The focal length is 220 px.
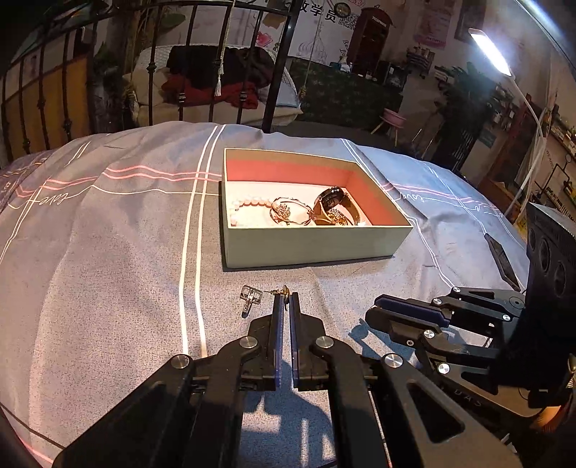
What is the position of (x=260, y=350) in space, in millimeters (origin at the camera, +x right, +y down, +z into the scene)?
(-10, 41, 78)

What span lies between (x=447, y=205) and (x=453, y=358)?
1.391 ft

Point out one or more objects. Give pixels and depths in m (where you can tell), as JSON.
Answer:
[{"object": "open box", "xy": [310, 245], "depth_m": 0.193}, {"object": "small gold earring", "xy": [284, 291]}, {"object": "bed", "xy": [108, 252], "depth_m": 0.155}]

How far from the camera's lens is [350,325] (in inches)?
6.71

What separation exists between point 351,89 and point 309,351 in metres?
2.881

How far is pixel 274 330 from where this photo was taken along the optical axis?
0.289 ft

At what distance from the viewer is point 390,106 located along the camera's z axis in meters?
2.483

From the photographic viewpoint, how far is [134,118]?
844 millimetres

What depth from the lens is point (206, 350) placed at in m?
0.129

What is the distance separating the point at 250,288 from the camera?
0.582 ft

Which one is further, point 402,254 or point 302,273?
point 402,254

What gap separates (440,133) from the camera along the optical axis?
201.9 cm

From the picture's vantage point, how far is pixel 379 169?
422 millimetres

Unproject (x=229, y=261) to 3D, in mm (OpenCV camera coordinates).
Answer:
(-49, 16, 182)

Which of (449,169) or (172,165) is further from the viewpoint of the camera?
(449,169)

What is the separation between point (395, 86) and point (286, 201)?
346.0 cm

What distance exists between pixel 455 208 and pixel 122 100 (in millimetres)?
1452
